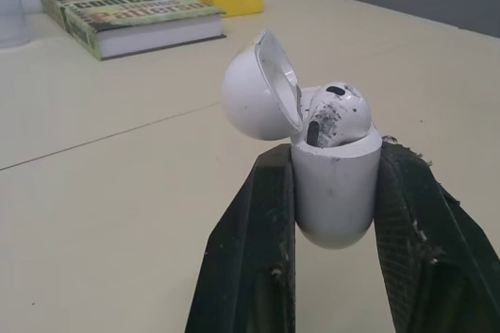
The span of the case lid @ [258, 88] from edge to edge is 0.016 metres.
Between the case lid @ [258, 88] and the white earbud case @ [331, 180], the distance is 0.024 metres.
